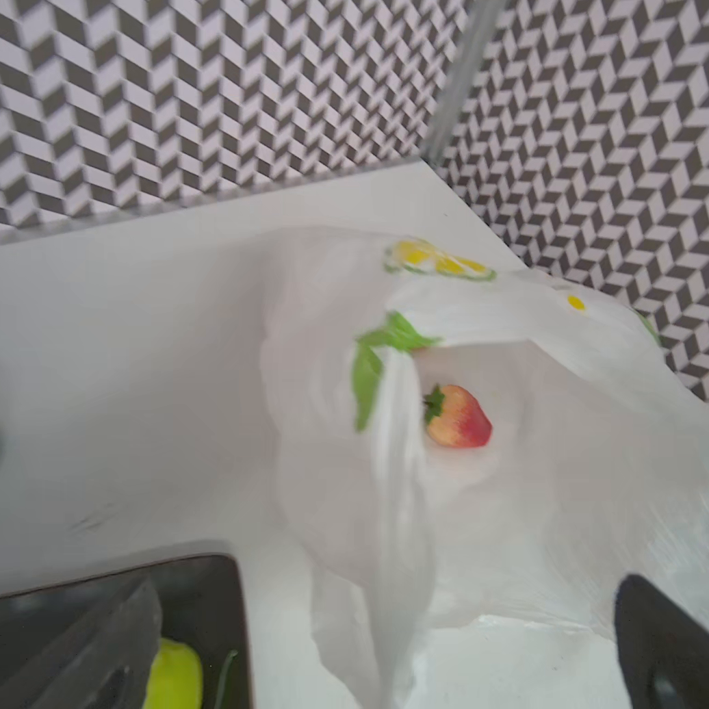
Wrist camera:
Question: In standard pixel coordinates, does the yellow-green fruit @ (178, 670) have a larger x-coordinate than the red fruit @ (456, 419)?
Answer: No.

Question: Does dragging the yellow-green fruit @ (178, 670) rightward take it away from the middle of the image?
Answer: No.

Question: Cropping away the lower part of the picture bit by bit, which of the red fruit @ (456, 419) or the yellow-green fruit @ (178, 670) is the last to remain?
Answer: The red fruit.

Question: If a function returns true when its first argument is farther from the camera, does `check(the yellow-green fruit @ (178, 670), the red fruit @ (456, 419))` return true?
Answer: No.

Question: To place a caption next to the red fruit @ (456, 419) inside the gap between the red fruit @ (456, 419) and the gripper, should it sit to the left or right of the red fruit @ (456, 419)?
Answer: Left.

